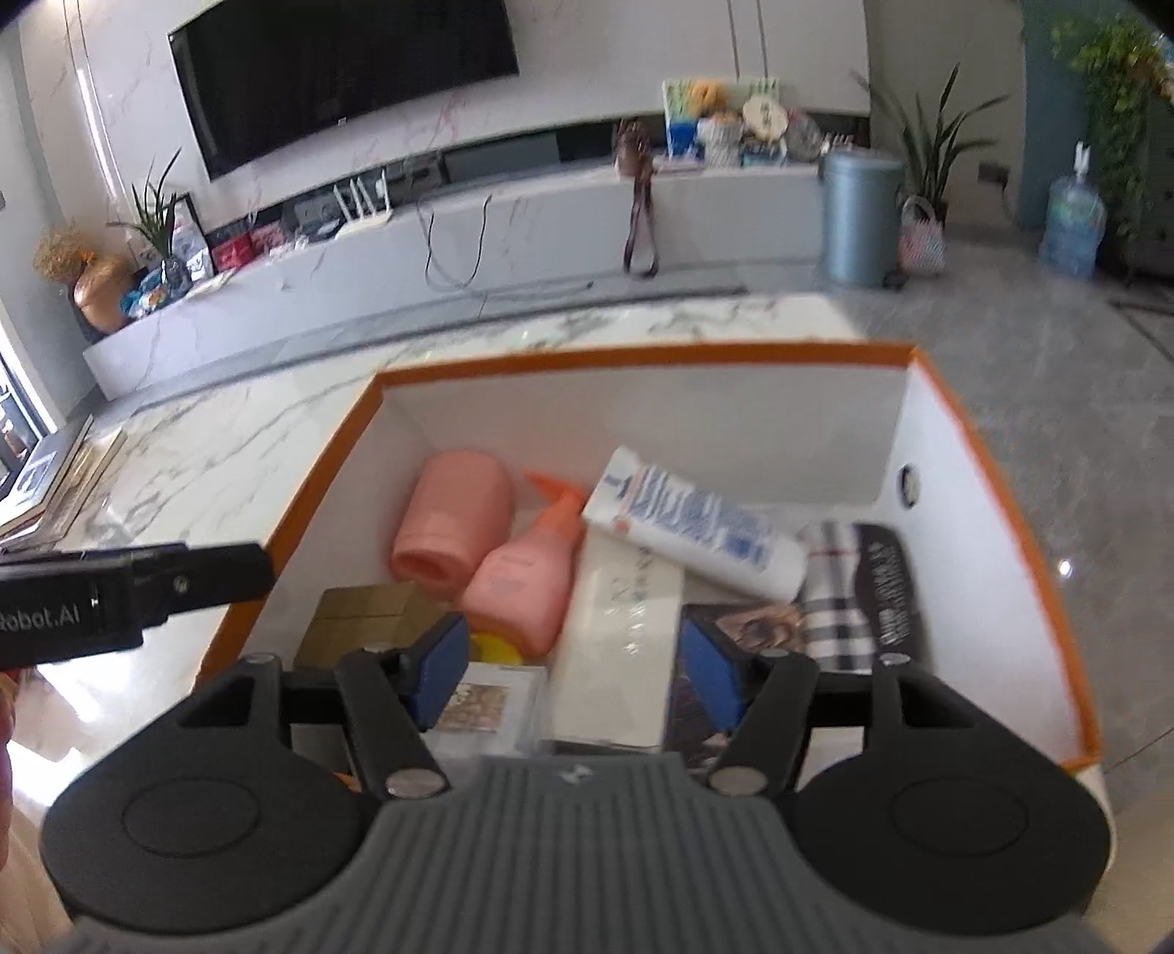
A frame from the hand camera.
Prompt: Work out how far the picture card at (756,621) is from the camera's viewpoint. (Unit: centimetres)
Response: Estimated at 24.6 cm.

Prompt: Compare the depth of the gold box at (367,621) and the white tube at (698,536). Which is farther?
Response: The white tube is deeper.

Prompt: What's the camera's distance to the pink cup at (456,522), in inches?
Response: Approximately 11.4 in.

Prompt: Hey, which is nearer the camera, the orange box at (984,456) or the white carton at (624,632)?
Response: The closer one is the orange box.

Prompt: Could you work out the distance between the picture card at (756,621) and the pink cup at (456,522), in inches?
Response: It comes to 6.4 in.

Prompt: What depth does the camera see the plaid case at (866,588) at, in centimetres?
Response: About 24.8 cm.

